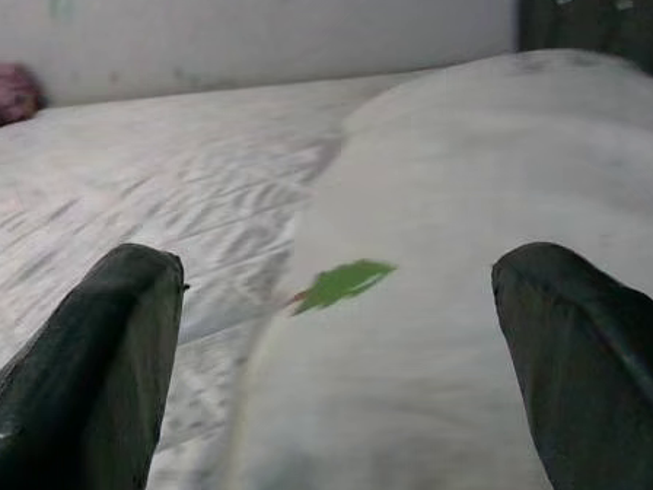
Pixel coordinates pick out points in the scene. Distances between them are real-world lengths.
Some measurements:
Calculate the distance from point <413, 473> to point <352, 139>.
295 millimeters
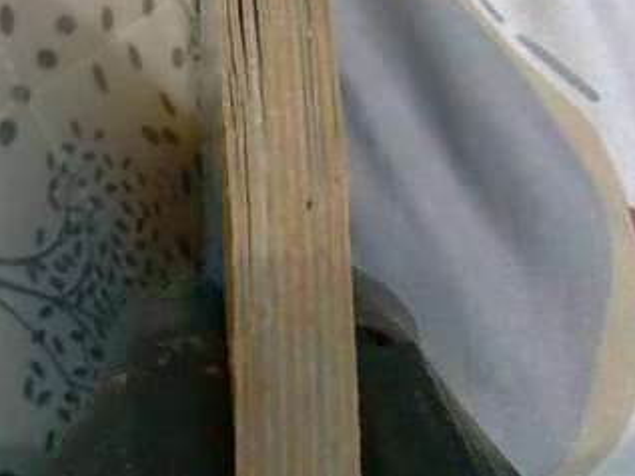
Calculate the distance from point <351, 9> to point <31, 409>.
128 millimeters
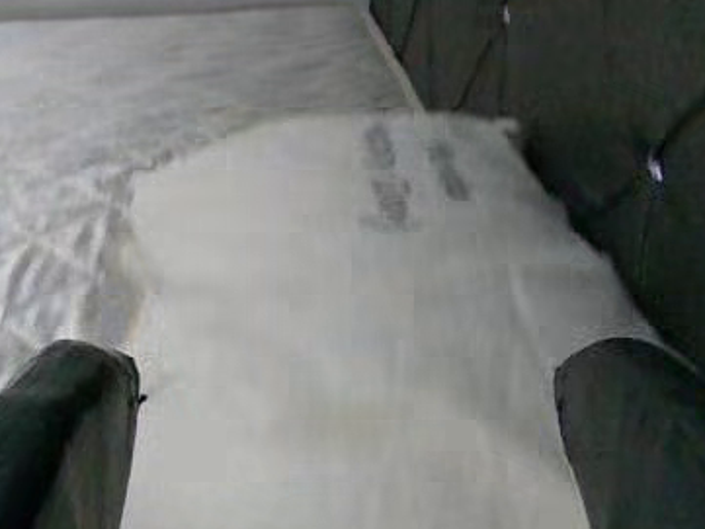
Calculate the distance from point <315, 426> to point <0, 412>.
247 millimeters
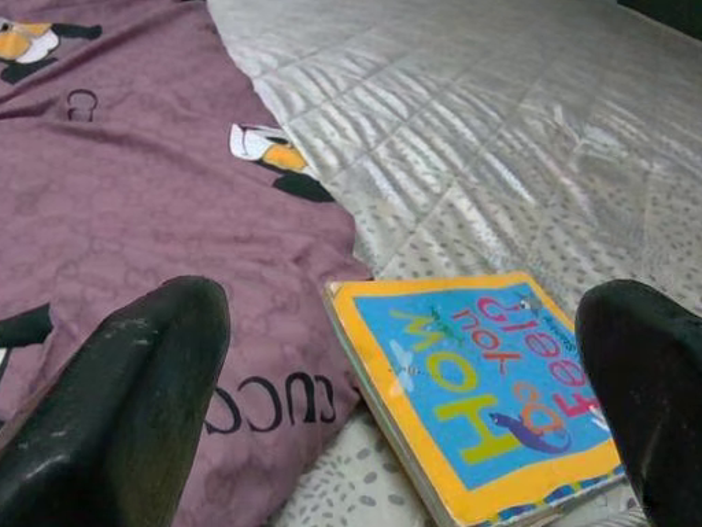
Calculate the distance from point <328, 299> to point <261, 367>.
98 millimeters
